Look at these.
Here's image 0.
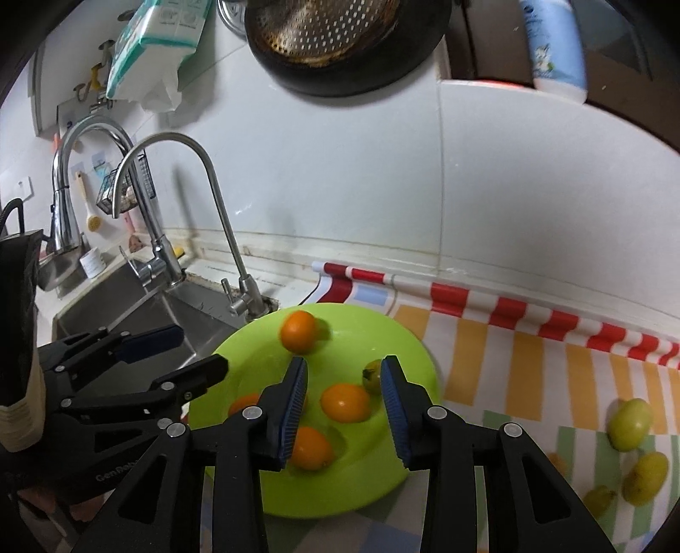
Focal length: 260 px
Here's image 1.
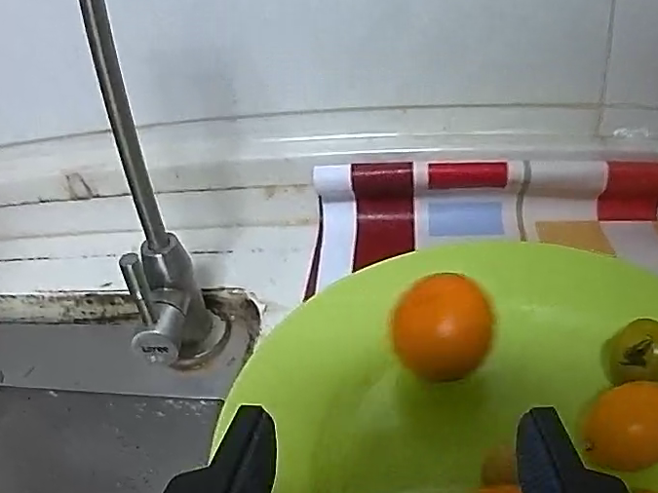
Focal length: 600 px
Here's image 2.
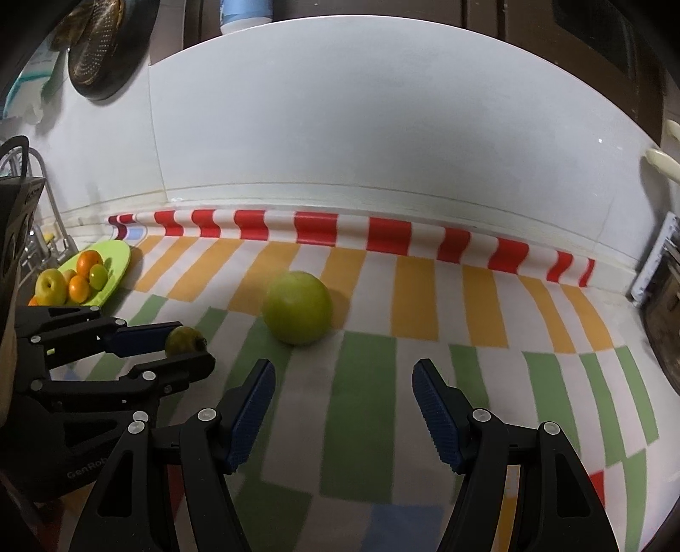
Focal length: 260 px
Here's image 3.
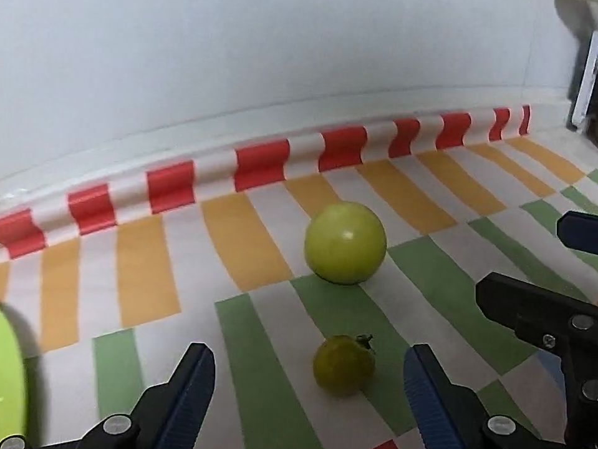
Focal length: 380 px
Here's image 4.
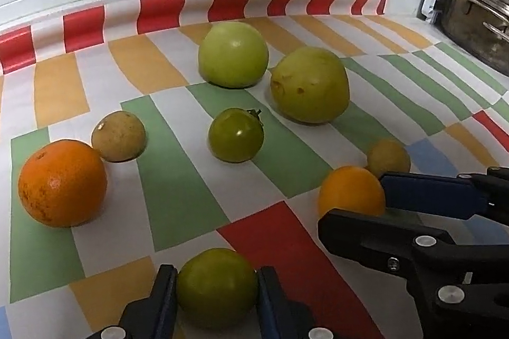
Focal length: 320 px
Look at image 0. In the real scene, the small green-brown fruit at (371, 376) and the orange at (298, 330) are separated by 8.4 cm, point to point.
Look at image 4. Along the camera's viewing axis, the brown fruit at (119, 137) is 15.9 cm out.
